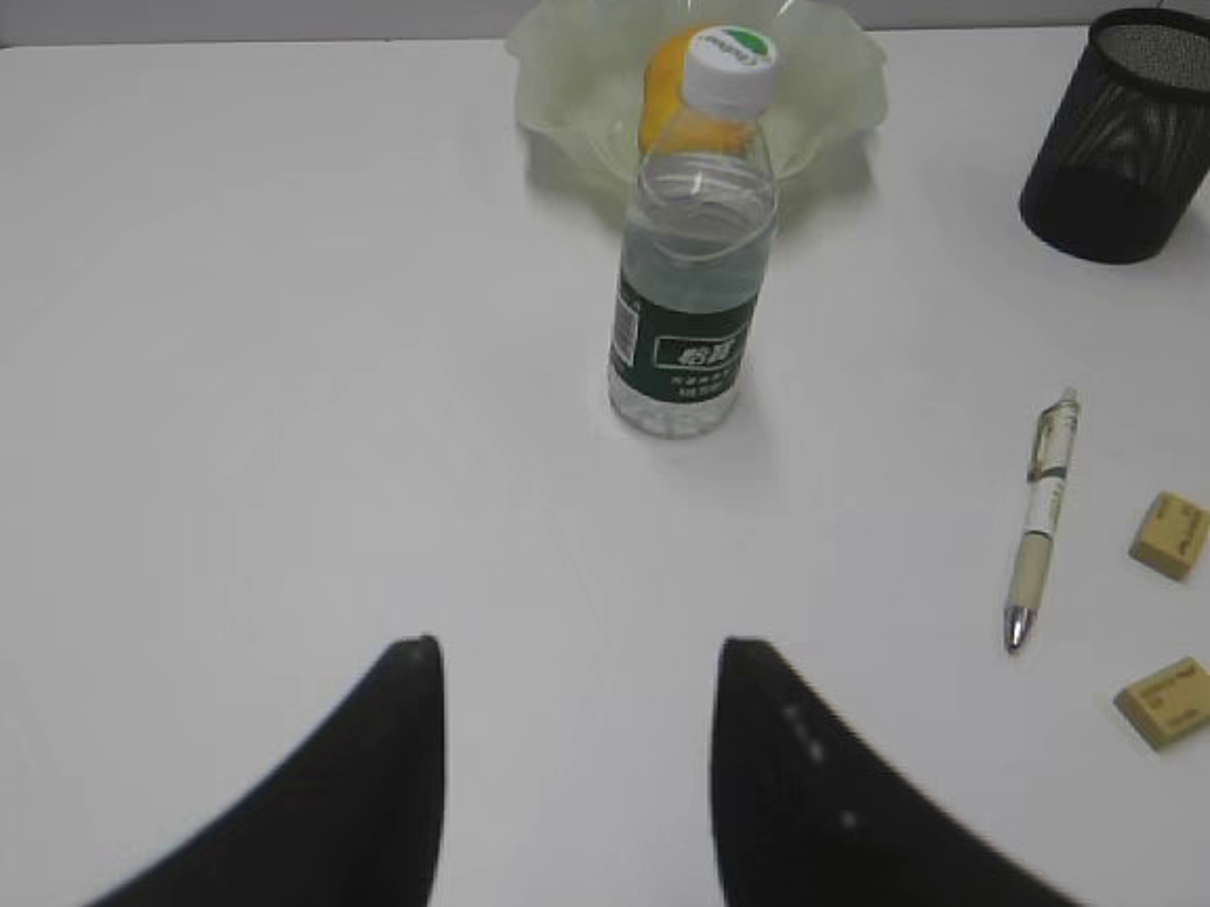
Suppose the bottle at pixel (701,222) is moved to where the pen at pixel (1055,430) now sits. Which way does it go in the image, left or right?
right
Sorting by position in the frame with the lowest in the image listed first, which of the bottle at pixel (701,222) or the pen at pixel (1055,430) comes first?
the pen
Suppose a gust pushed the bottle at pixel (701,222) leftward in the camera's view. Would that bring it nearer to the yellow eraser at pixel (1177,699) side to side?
no
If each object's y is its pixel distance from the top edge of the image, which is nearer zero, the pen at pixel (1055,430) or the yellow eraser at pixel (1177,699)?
the pen
